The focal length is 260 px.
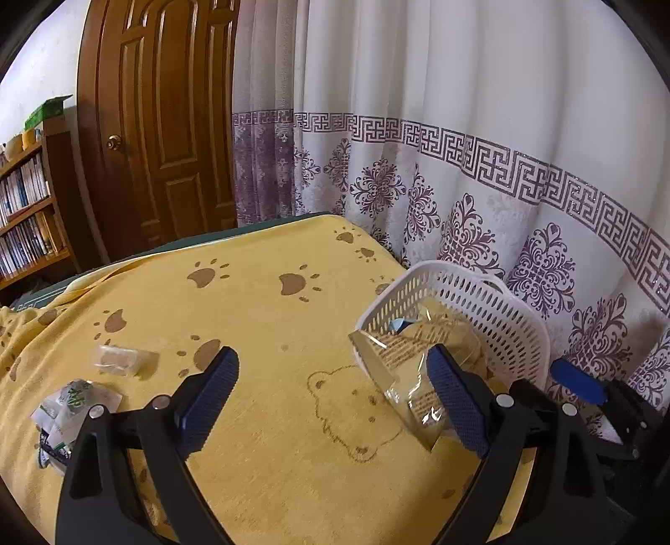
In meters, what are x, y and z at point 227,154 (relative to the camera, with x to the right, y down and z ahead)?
(-0.502, -0.577, 1.055)

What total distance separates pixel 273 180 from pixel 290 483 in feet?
2.887

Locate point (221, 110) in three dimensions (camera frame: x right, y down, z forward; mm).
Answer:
(-506, -758, 916)

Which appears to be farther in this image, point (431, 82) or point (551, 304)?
point (431, 82)

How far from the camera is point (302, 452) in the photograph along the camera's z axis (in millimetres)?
174

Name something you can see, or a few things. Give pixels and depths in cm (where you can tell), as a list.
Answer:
- wooden door [159, 126]: 81.2 cm
- green-and-white packet [71, 403]
- blanket [271, 335]: 26.9 cm
- clear wrapped snack [117, 358]
- bookshelf [29, 208]

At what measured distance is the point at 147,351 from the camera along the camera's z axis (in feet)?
0.748

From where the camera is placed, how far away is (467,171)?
25.7cm

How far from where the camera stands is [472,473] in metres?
0.150

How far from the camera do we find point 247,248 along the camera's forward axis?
39.4 centimetres

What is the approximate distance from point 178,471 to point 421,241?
17.39 inches

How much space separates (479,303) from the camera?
246 millimetres

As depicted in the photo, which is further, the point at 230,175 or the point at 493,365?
the point at 230,175

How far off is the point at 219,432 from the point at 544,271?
41.5cm

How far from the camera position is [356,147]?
1.411 ft

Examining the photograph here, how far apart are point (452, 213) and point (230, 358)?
1.034 feet

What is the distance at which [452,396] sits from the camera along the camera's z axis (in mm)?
84

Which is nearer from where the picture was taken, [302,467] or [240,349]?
[302,467]
